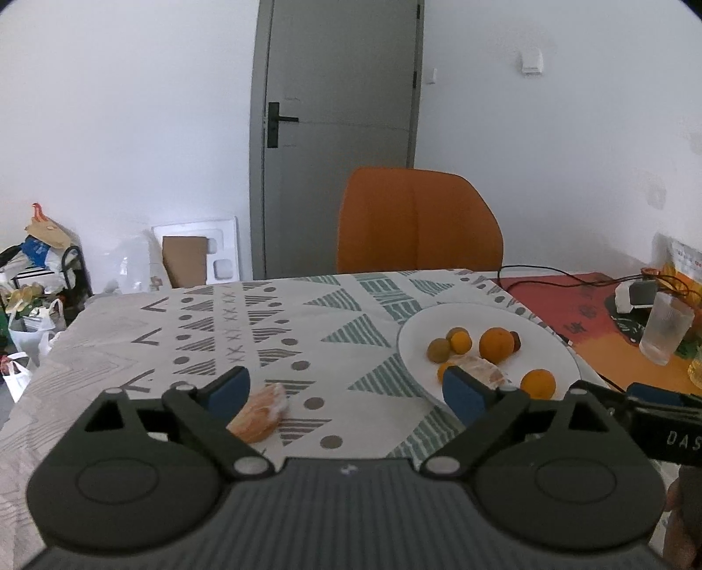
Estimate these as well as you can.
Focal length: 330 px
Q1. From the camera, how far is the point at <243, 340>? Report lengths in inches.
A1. About 14.5 in.

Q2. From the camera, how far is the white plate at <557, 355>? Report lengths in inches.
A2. About 12.7 in.

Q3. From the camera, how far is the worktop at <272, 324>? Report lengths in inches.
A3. About 15.8 in.

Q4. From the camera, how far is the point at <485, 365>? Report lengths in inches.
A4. About 12.6 in.

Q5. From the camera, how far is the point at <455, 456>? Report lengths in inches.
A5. About 2.4 in.

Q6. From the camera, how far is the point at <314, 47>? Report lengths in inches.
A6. About 51.0 in.

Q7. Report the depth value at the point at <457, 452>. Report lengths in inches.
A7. About 2.5 in.

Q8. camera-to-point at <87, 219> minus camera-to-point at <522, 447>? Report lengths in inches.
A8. About 49.2 in.

